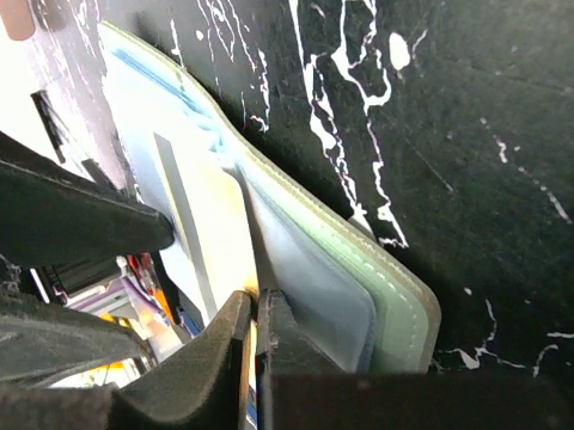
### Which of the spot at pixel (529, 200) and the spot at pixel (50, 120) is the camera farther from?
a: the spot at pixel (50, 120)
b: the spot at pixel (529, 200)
a

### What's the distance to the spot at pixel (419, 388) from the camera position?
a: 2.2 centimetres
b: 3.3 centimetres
b

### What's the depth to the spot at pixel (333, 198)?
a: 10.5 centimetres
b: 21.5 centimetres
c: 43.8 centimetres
a

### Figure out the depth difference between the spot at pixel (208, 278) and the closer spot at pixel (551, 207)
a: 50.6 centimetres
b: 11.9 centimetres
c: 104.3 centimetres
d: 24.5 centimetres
b

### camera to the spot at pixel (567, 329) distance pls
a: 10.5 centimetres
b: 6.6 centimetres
b

